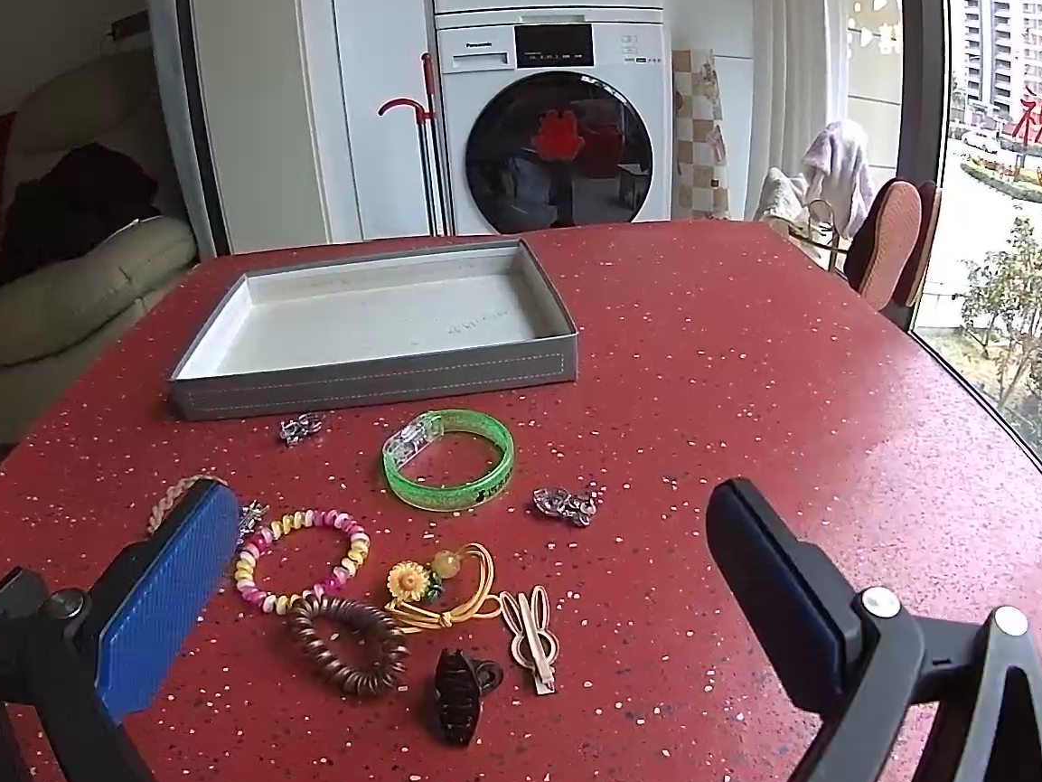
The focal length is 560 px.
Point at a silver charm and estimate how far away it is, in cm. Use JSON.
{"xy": [552, 502], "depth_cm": 27.9}
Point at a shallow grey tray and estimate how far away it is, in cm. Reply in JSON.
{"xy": [456, 318], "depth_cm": 48.2}
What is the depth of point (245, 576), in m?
0.239
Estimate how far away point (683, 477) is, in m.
0.288
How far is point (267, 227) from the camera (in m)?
1.233
